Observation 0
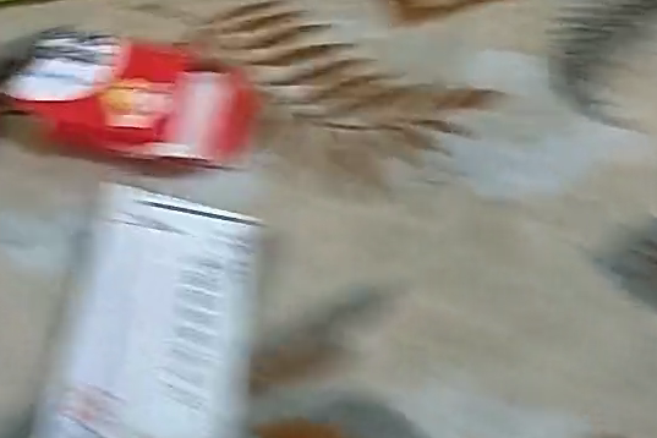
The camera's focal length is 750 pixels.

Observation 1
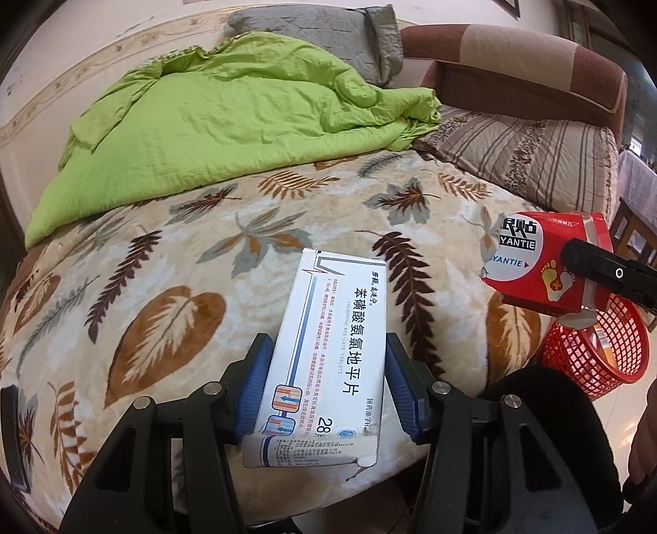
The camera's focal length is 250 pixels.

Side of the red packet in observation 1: right.
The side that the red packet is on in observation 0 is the left.
